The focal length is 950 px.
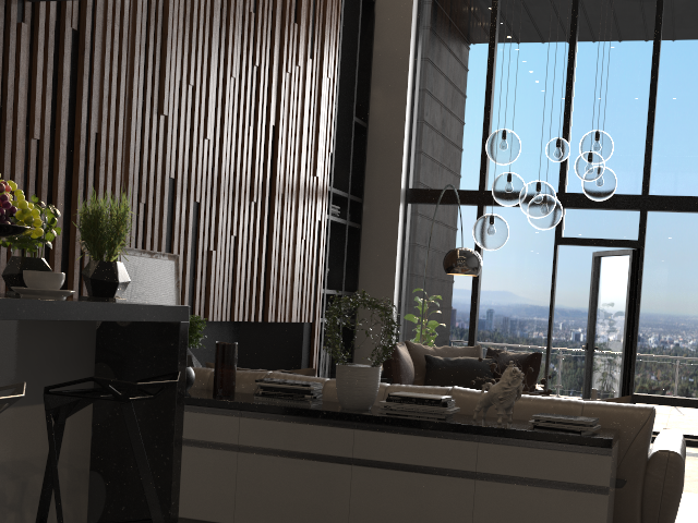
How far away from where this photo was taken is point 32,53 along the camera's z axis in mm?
5248

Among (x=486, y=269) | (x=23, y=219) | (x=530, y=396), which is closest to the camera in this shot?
(x=23, y=219)

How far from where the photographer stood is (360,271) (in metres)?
10.6

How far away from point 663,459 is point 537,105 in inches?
261

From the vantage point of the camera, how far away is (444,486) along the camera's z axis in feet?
13.5

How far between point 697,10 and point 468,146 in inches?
106

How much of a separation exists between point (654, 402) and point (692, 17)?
394 centimetres

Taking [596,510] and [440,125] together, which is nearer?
[596,510]

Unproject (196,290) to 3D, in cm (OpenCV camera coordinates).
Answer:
(-108, 21, 690)

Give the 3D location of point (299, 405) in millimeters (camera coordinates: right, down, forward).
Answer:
(-232, 680, 4462)

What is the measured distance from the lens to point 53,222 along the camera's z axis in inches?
121

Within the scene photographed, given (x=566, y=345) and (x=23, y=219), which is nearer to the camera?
(x=23, y=219)

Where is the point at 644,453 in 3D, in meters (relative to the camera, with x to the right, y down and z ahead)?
(1.35, 0.88, 4.23)

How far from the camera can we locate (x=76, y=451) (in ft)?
9.73

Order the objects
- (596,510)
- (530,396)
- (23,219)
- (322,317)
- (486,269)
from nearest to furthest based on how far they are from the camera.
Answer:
(23,219) < (596,510) < (530,396) < (322,317) < (486,269)

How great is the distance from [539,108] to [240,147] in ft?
13.4

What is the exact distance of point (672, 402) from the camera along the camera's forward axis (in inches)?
374

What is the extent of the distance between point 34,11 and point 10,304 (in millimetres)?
3443

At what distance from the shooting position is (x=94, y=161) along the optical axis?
577cm

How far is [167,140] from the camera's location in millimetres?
6463

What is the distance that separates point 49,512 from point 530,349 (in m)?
7.84

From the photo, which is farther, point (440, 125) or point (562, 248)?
point (562, 248)

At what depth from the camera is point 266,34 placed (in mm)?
7829
